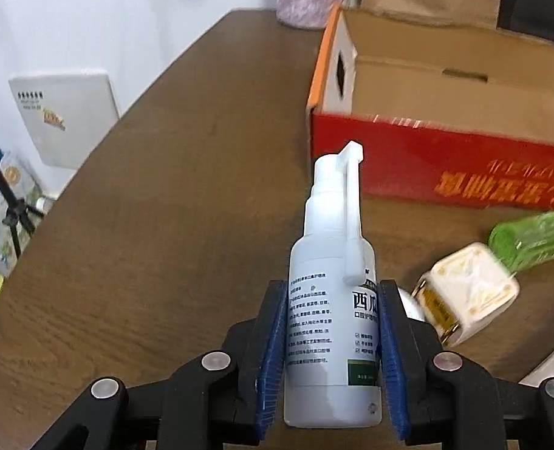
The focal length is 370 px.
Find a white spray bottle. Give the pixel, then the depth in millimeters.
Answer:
(331, 294), 103 millimeters

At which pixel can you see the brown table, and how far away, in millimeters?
[188,197], 269 millimeters

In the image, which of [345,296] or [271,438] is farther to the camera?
[271,438]

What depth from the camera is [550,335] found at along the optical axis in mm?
175

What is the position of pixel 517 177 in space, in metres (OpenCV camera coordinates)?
(0.161, -0.030, 0.212)

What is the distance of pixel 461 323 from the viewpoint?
0.527ft

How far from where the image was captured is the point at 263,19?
51.0cm

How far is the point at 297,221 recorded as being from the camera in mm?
249

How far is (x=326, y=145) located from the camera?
226 millimetres

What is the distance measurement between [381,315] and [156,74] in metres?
0.770

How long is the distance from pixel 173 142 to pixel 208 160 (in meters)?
0.045

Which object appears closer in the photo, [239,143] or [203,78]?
[239,143]

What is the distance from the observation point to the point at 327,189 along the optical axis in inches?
4.95

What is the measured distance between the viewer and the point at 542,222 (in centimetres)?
19.4

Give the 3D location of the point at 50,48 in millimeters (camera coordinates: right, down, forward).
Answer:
(-581, -409, 727)

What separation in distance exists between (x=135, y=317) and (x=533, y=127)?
39.3 centimetres

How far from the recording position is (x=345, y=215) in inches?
4.64

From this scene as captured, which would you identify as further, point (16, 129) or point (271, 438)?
point (16, 129)

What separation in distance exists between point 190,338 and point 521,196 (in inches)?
9.41
